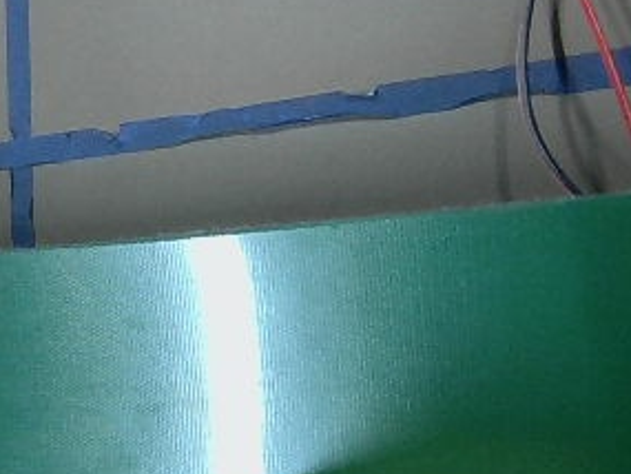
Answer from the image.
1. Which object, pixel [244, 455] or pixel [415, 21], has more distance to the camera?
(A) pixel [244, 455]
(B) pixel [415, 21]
(B)
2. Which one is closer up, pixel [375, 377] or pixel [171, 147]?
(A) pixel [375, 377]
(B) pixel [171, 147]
(A)
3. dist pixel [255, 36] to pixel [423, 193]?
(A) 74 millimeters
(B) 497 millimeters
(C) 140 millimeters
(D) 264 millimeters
(A)
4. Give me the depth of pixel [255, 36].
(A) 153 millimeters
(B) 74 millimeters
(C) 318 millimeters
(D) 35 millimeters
(C)
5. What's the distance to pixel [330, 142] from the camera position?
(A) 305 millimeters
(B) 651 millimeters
(A)
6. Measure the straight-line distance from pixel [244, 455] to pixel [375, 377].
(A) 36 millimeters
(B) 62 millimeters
(A)
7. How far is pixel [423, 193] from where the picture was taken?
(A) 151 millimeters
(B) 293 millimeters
(B)
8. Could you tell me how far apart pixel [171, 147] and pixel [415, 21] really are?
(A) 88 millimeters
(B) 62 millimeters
(A)
